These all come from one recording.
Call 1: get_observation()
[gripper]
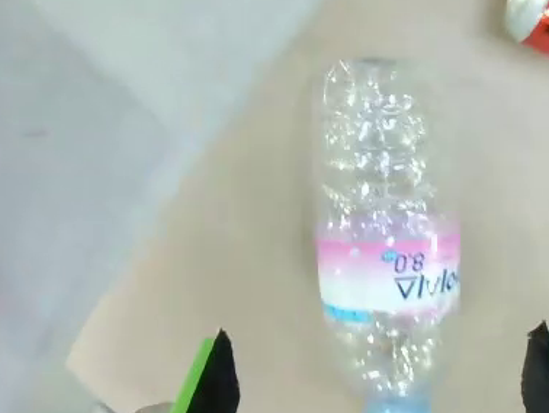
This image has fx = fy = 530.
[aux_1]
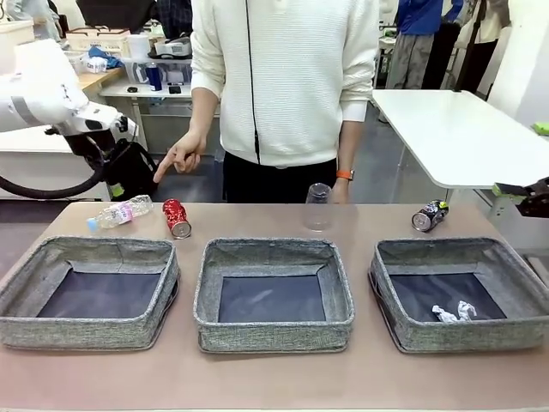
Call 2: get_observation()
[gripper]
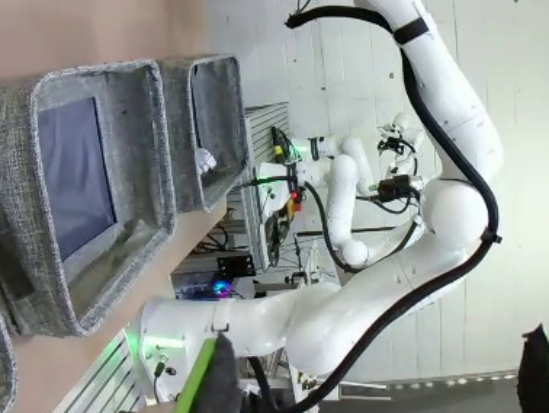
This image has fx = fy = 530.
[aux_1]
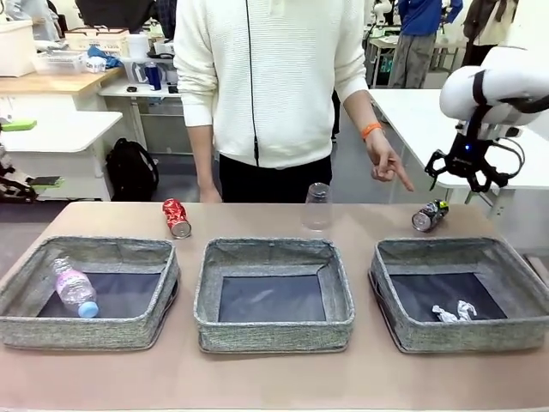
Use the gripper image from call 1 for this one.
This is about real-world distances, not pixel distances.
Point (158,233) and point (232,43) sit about 92.3 centimeters from each other.
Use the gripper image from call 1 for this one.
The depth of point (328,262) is 20.1 centimeters.
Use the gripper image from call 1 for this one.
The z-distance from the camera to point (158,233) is 25.9 centimeters.
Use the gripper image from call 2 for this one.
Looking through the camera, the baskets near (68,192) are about 54.8 centimeters away.
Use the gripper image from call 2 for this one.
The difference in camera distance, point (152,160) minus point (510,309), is -306.3 centimeters.
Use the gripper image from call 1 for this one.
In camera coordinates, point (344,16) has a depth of 21.8 centimeters.
